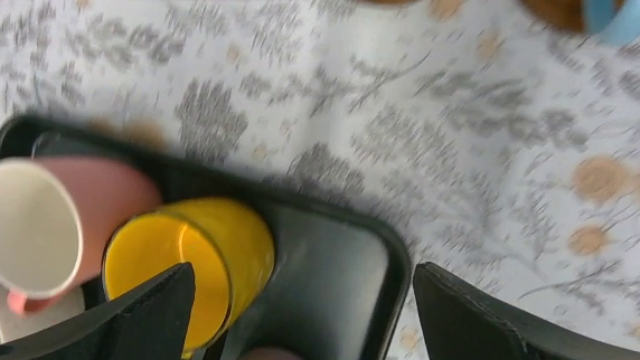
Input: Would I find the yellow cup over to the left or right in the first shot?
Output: left
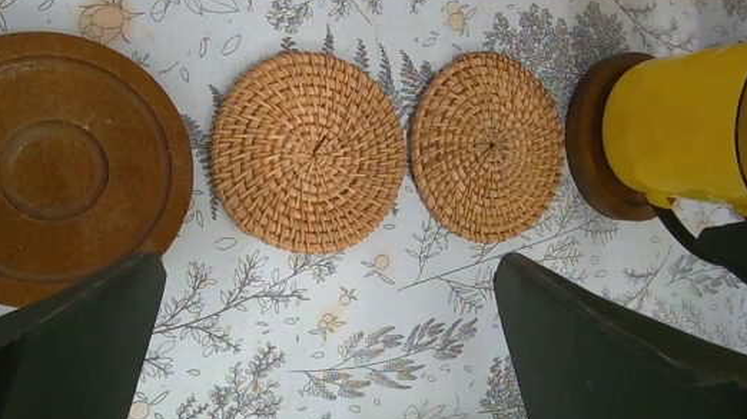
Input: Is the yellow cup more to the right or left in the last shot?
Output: right
